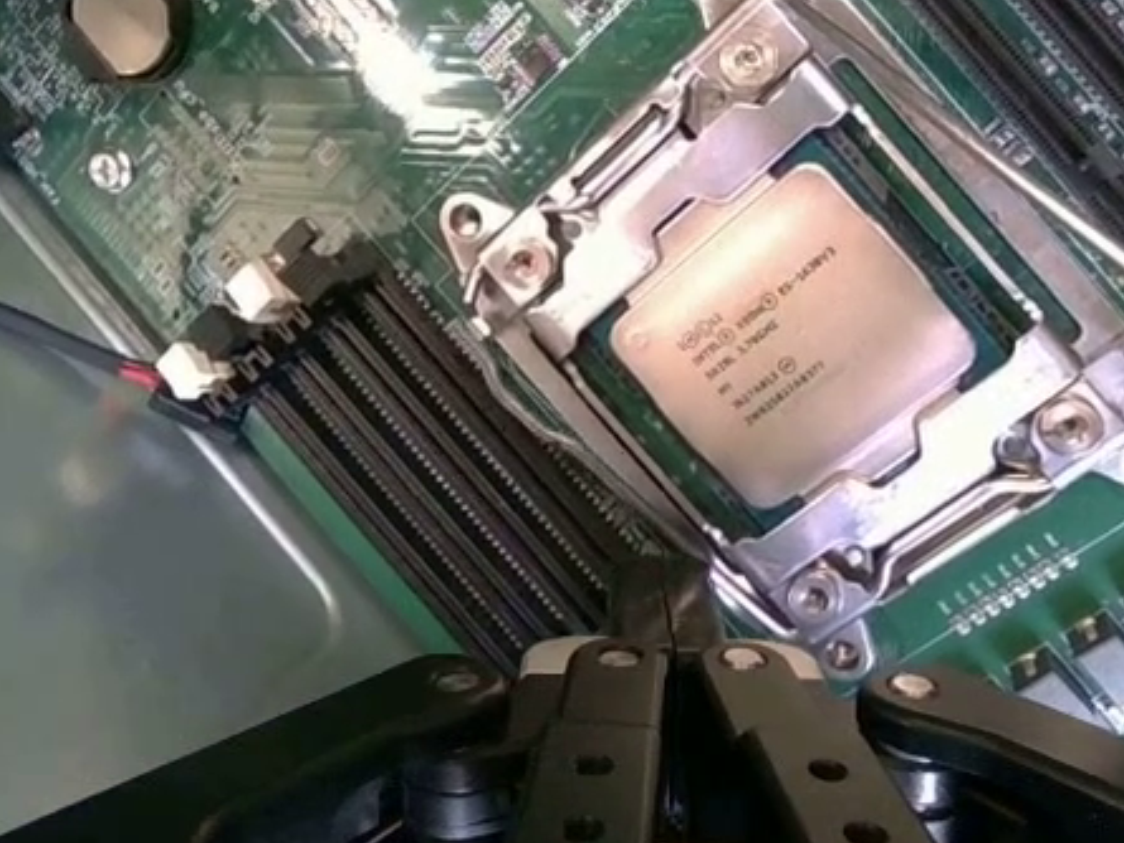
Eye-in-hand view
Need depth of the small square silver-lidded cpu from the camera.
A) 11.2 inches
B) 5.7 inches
B)

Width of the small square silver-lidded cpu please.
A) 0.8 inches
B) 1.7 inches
B)

